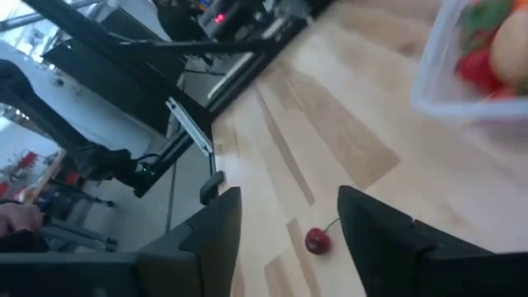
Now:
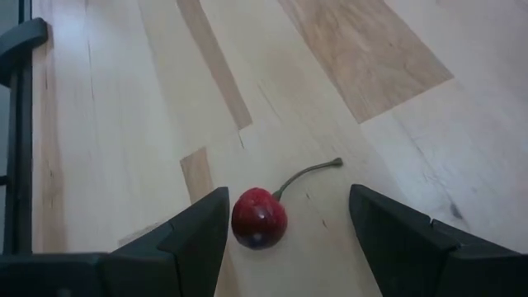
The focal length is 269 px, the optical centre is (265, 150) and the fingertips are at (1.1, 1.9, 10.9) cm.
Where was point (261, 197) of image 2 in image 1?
[317, 231]
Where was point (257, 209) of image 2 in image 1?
[314, 235]
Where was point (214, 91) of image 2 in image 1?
[298, 191]
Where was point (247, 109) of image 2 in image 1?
[313, 194]
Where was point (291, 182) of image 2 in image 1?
[332, 225]
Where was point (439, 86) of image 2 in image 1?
[395, 167]
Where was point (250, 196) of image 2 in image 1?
[312, 230]
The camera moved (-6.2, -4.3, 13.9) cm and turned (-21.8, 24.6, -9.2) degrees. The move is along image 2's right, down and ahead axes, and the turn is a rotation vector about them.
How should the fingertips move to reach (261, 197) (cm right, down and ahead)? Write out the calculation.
In image 1: (317, 231)
Lens distortion: small
Corrected for the turn = (317, 231) rotated by (21.8, -24.6, 9.2) degrees = (194, 123)
Shift in y = 123 - 197 = -74 px
Pixels from centre = 123 - 150 = -27 px
Depth = (focal length * move down - pixels from centre * move ahead) / shift = (269 * (-4.3) - (-27) * 13.9) / (-74) = (-1156.7 - (-375.3)) / (-74) = -781.4 / (-74) = 10.6 cm
Right of the camera = (x - centre x) * depth / focal length = (261 - 265) * 10.6 / 269 = -0.2 cm
Down from the camera = (y - centre y) * depth / focal length = (197 - 150) * 10.6 / 269 = 1.9 cm
Offset = (right, down, depth) - fingertips = (-0.2, 1.9, 10.6) - (1.1, 1.9, 10.9) = (-1.3, 0.0, -0.3) cm
Between the fingers? yes
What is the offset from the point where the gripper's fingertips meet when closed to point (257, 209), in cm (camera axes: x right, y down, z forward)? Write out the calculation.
In image 1: (314, 235)
Lens distortion: small
Corrected for the turn = (314, 235) rotated by (21.8, -24.6, 9.2) degrees = (190, 127)
Shift in y = 127 - 209 = -82 px
Pixels from centre = 127 - 150 = -23 px
Depth = (focal length * move down - pixels from centre * move ahead) / shift = (269 * (-4.3) - (-23) * 13.9) / (-82) = (-1156.7 - (-319.7)) / (-82) = -837 / (-82) = 10.2 cm
Right of the camera = (x - centre x) * depth / focal length = (257 - 265) * 10.2 / 269 = -0.3 cm
Down from the camera = (y - centre y) * depth / focal length = (209 - 150) * 10.2 / 269 = 2.2 cm
Offset = (right, down, depth) - fingertips = (-0.3, 2.2, 10.2) - (1.1, 1.9, 10.9) = (-1.4, 0.3, -0.7) cm
Between the fingers? yes
